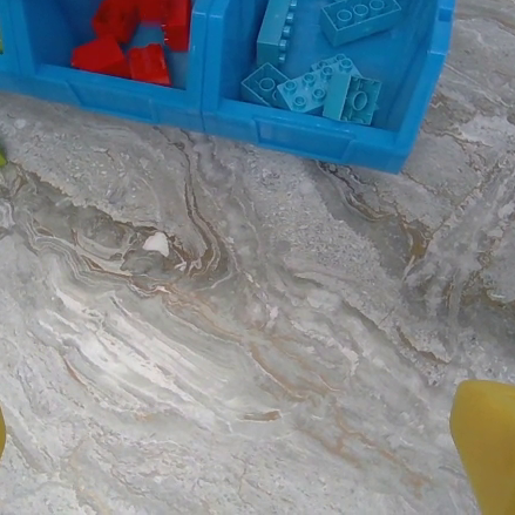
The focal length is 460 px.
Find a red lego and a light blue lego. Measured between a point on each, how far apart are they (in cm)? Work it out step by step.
Red lego: pixel (148, 66), depth: about 39.9 cm
Light blue lego: pixel (370, 13), depth: about 41.1 cm
Difference across the image: about 20.5 cm
Depth difference = 41.1 - 39.9 = 1.2 cm
Distance = sqrt(difference across the image^2 + depth difference^2) = sqrt(20.5^2 + 1.2^2) = 20.5 cm
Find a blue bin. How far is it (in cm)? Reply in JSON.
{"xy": [45, 7], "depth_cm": 35.8}
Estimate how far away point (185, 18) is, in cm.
40.6
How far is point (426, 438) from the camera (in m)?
0.296
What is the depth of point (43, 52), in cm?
36.7
